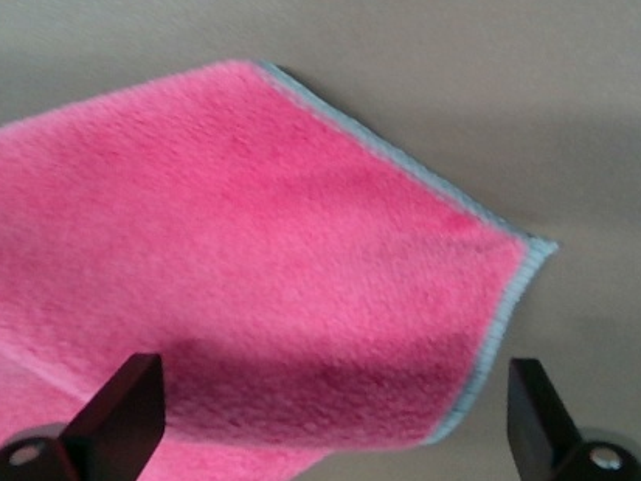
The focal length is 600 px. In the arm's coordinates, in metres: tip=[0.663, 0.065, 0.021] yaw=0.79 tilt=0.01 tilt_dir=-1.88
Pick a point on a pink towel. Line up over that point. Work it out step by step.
Pink towel: at (202, 218)
Spot straight below the gripper: (342, 369)
Gap right in the image ≈ -0.040 m
Gap up in the image ≈ 0.040 m
Image right, in the arm's axes = (cos(yaw), sin(yaw)) = (cos(0.79), sin(0.79)) = (0.704, 0.710)
Image up, in the arm's axes = (-sin(yaw), cos(yaw)) = (-0.710, 0.704)
Move = gap right * image right + gap up * image up = -0.040 * (0.704, 0.710) + 0.040 * (-0.710, 0.704) = (-0.057, 0.000) m
New position = tip + move = (0.663, 0.065) + (-0.057, 0.000) = (0.606, 0.065) m
Distance to move = sqrt((-0.057)^2 + 0.000^2) = 0.057 m
Lined up already (within 0.02 m)? 0.057 >= 0.02, so no
